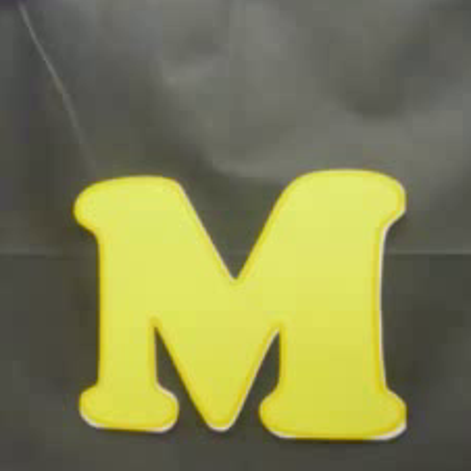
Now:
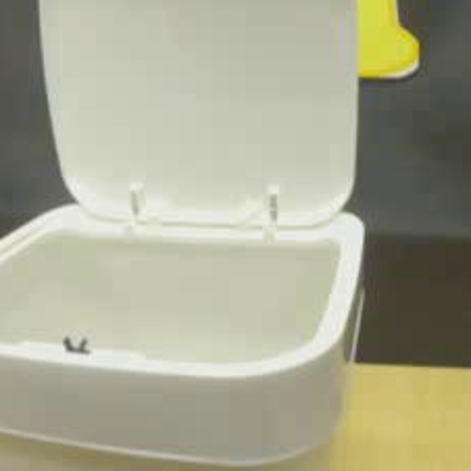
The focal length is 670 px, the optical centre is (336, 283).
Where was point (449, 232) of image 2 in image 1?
out of view
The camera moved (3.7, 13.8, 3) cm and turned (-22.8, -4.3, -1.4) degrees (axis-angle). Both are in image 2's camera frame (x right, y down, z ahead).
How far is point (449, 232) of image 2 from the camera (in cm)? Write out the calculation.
Same point in image 1: out of view, so can't triangulate
Depth by eye ≈ 66.4 cm
